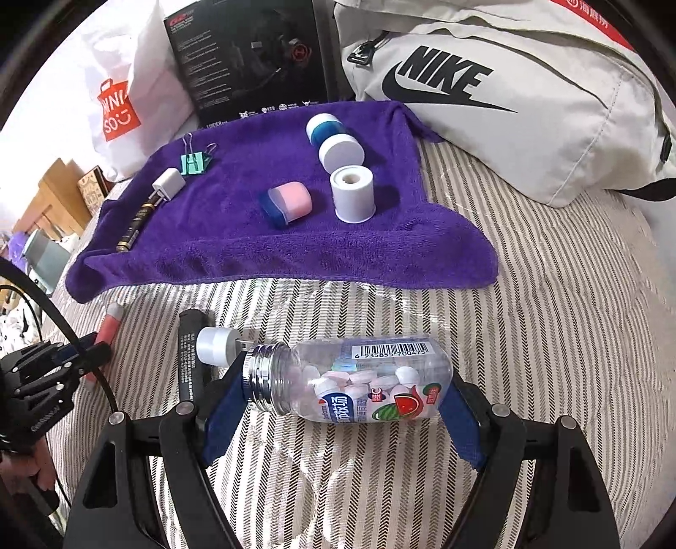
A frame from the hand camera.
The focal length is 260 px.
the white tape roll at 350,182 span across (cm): 2.7
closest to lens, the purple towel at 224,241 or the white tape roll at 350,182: purple towel
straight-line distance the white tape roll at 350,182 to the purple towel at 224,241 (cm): 9.2
